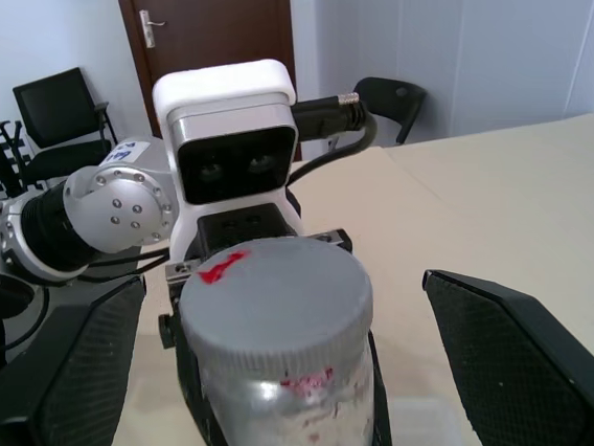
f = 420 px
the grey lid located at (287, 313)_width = 4.3 centimetres
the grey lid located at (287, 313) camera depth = 8.8 centimetres
